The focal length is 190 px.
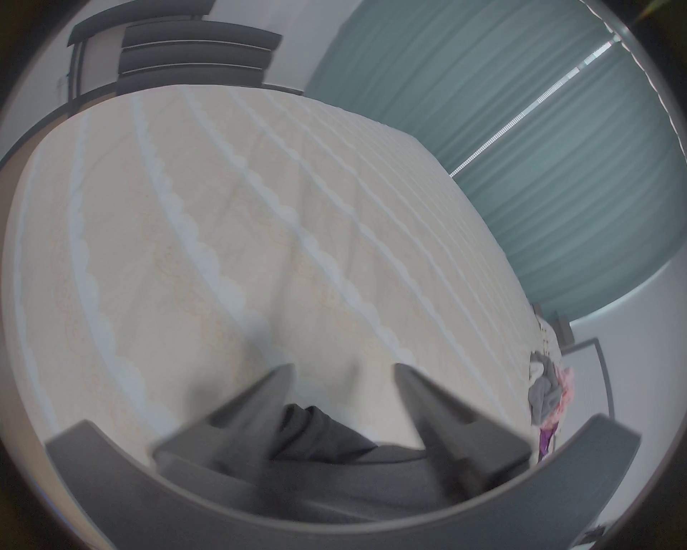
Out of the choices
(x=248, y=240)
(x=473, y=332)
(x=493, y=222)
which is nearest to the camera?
(x=248, y=240)

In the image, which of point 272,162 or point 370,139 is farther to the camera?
point 370,139

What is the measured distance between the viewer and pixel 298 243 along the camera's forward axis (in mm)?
148

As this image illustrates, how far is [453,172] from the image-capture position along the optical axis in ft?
3.643

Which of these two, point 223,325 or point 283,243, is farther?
point 283,243

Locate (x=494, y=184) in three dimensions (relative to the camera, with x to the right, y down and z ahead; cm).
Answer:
(106.1, -63.1, 98.8)

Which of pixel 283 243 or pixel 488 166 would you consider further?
pixel 488 166

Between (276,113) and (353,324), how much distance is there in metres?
0.337

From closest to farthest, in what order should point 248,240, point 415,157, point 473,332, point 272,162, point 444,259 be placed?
point 248,240 < point 272,162 < point 473,332 < point 444,259 < point 415,157

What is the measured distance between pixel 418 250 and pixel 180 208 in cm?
26.9

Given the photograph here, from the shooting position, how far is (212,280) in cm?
10.2

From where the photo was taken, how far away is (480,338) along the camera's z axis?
0.256m

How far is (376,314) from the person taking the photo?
0.160 metres

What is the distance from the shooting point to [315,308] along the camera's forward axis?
13.2 centimetres

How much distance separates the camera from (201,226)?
110mm

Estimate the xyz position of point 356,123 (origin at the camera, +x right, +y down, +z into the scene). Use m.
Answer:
(0.040, -0.418, 0.424)

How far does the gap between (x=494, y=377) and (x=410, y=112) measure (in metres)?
1.616

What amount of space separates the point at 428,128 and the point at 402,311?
4.927 feet

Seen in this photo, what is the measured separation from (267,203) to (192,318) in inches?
4.28

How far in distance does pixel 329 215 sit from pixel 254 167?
3.63 inches

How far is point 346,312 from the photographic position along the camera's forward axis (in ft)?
0.476

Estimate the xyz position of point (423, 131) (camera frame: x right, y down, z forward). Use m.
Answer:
(0.588, -1.042, 1.080)

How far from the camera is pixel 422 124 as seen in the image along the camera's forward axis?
1.058 meters
